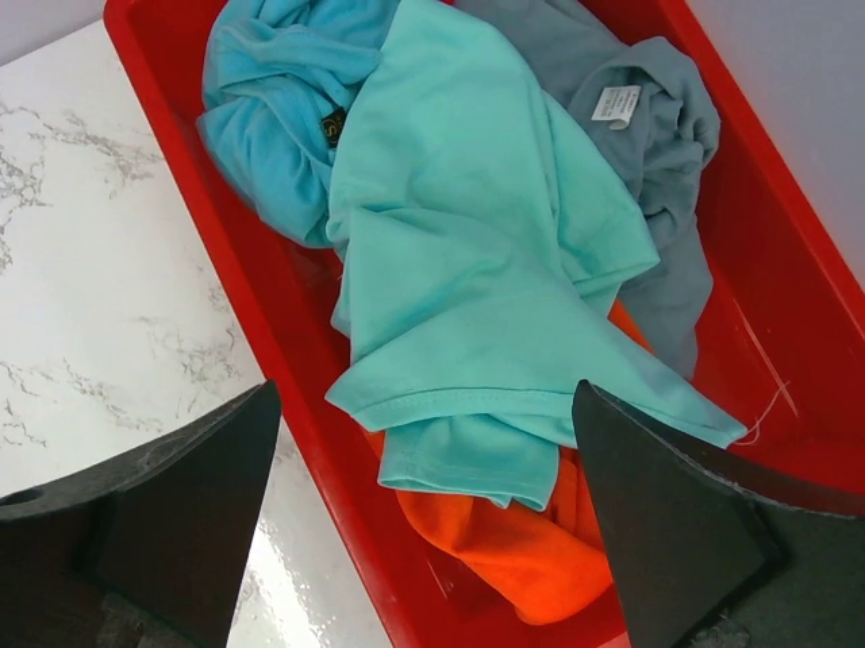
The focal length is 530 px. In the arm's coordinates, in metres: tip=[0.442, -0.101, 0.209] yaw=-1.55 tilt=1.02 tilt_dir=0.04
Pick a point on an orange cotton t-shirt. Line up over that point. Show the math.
Orange cotton t-shirt: at (500, 540)
Going straight down, the gripper lands at: (430, 402)
Gap right in the picture ≈ 0.035 m
Gap up in the picture ≈ -0.068 m
Picture right, in the arm's axes = (cos(yaw), sin(yaw)) = (cos(-1.55), sin(-1.55)) = (0.021, -1.000)
Picture up, in the arm's axes = (-sin(yaw), cos(yaw)) = (1.000, 0.021)
Move = gap right · picture right + gap up · picture up = 0.035 · (0.021, -1.000) + (-0.068) · (1.000, 0.021) = (-0.067, -0.036) m
Goal = tip + move = (0.442, -0.101) + (-0.067, -0.036) = (0.375, -0.137) m
Distance to move = √((-0.067)² + (-0.036)²) = 0.076 m
Lined up to begin with (within 0.02 m)? 0.076 ≥ 0.02, so no
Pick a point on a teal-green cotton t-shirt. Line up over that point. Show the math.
Teal-green cotton t-shirt: at (473, 243)
Going straight down, the gripper lands at: (430, 402)
Gap right in the picture ≈ 0.023 m
Gap up in the picture ≈ 0.077 m
Picture right, in the arm's axes = (cos(yaw), sin(yaw)) = (cos(-1.55), sin(-1.55)) = (0.021, -1.000)
Picture up, in the arm's axes = (-sin(yaw), cos(yaw)) = (1.000, 0.021)
Move = gap right · picture right + gap up · picture up = 0.023 · (0.021, -1.000) + 0.077 · (1.000, 0.021) = (0.077, -0.021) m
Goal = tip + move = (0.442, -0.101) + (0.077, -0.021) = (0.519, -0.122) m
Distance to move = √(0.077² + (-0.021)²) = 0.080 m
Lined up to begin with (within 0.02 m)? 0.080 ≥ 0.02, so no
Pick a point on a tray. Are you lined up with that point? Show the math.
Tray: at (291, 353)
Going straight down, the gripper lands at: (430, 402)
Gap right in the picture ≈ -0.072 m
Gap up in the picture ≈ 0.026 m
Picture right, in the arm's axes = (cos(yaw), sin(yaw)) = (cos(-1.55), sin(-1.55)) = (0.021, -1.000)
Picture up, in the arm's axes = (-sin(yaw), cos(yaw)) = (1.000, 0.021)
Move = gap right · picture right + gap up · picture up = -0.072 · (0.021, -1.000) + 0.026 · (1.000, 0.021) = (0.024, 0.073) m
Goal = tip + move = (0.442, -0.101) + (0.024, 0.073) = (0.466, -0.028) m
Distance to move = √(0.024² + 0.073²) = 0.077 m
Lined up (within 0.02 m)? 0.077 ≥ 0.02, so no
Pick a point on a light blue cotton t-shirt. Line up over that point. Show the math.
Light blue cotton t-shirt: at (270, 120)
Going straight down, the gripper lands at: (430, 402)
Gap right in the picture ≈ -0.088 m
Gap up in the picture ≈ 0.155 m
Picture right, in the arm's axes = (cos(yaw), sin(yaw)) = (cos(-1.55), sin(-1.55)) = (0.021, -1.000)
Picture up, in the arm's axes = (-sin(yaw), cos(yaw)) = (1.000, 0.021)
Move = gap right · picture right + gap up · picture up = -0.088 · (0.021, -1.000) + 0.155 · (1.000, 0.021) = (0.153, 0.091) m
Goal = tip + move = (0.442, -0.101) + (0.153, 0.091) = (0.595, -0.010) m
Distance to move = √(0.153² + 0.091²) = 0.178 m
Lined up to begin with (within 0.02 m)? 0.178 ≥ 0.02, so no
